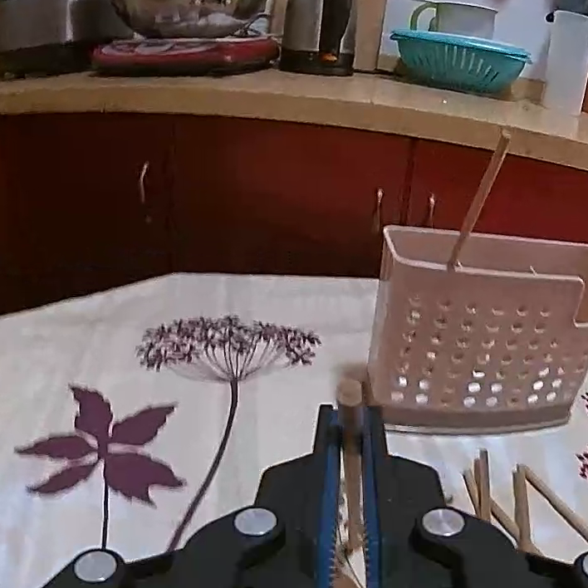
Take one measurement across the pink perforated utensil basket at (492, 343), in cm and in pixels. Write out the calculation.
True size ≈ 15.7 cm
Edge pixels: (480, 432), (500, 235)
Size in pixels = √((500 − 480)² + (432 − 235)²) = 198 px
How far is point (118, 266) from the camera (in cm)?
81.6
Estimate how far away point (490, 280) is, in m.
0.323
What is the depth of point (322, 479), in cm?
9.4
